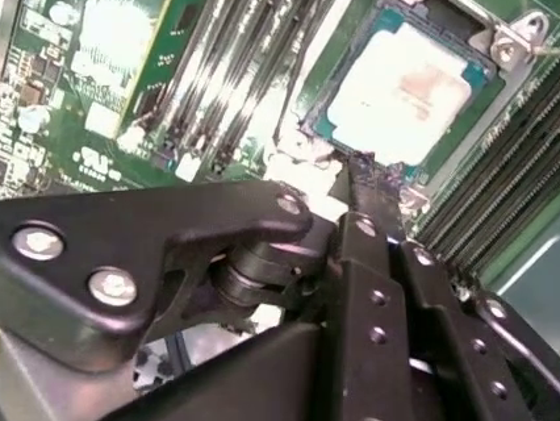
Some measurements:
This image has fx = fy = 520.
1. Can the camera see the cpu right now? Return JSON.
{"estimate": true}
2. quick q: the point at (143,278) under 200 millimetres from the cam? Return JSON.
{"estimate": true}
